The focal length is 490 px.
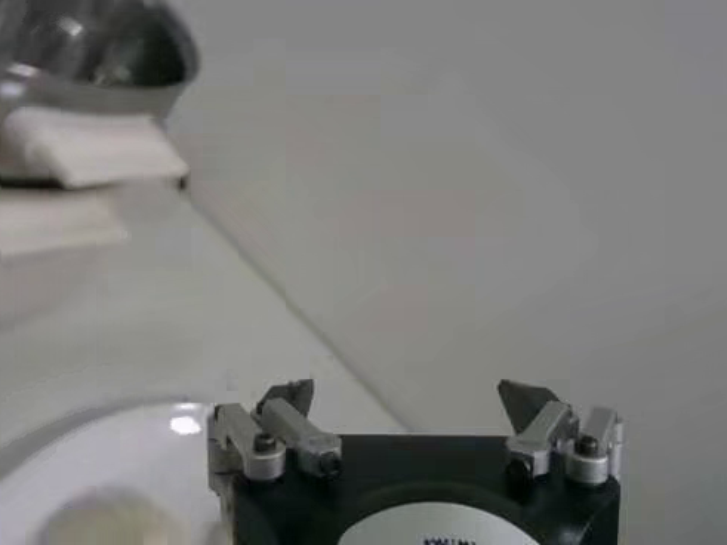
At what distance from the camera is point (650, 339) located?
41.6cm

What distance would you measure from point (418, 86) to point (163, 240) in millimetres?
290

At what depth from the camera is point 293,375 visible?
482mm

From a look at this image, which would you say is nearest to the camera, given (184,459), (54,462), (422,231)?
(54,462)

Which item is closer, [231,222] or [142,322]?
[142,322]

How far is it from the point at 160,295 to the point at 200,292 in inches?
1.56

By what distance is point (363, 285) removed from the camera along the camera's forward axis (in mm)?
542

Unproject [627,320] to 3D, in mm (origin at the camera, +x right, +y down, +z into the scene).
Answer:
(233, 43, 421)

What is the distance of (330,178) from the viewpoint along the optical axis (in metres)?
0.519

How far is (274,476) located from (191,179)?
1.656ft

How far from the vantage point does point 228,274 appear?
1.714ft

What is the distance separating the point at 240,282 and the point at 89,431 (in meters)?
0.234

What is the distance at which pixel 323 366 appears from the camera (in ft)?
1.687

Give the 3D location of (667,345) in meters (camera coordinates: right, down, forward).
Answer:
(0.263, 0.064, 0.410)

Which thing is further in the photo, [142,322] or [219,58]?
[219,58]

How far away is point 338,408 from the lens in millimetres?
488

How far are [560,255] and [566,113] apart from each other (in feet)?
0.400

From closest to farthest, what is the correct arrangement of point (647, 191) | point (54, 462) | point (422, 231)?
1. point (54, 462)
2. point (647, 191)
3. point (422, 231)

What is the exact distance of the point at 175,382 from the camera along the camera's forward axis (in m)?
0.398

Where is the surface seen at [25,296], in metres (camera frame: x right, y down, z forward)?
(-0.250, 0.018, 0.373)

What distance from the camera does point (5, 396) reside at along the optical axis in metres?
0.320

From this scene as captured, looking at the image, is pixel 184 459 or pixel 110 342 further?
pixel 110 342

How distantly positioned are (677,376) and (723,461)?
87 millimetres
